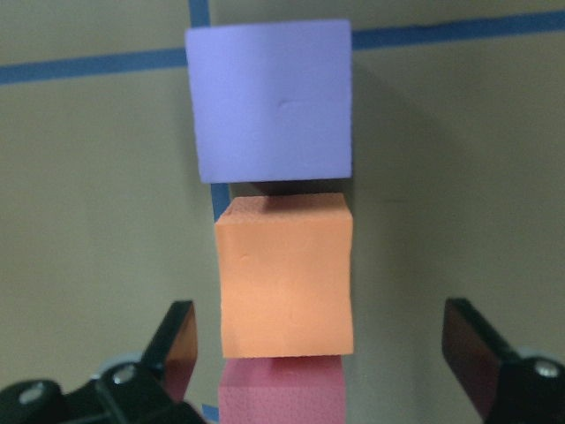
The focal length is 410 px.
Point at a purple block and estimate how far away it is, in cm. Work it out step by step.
Location: (271, 83)
Edges: (192, 105), (351, 98)
Size in the image = sqrt((351 - 192)**2 + (105 - 98)**2) = 159 px
Actual size ~ 6.0 cm
Depth = focal length * actual size / size in the image = 410 * 6.0 / 159 = 15.5 cm
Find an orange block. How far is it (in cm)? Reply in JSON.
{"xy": [283, 245], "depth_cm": 17.3}
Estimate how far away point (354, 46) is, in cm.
20.2
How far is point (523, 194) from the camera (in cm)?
21.3
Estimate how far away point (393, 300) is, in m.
0.229
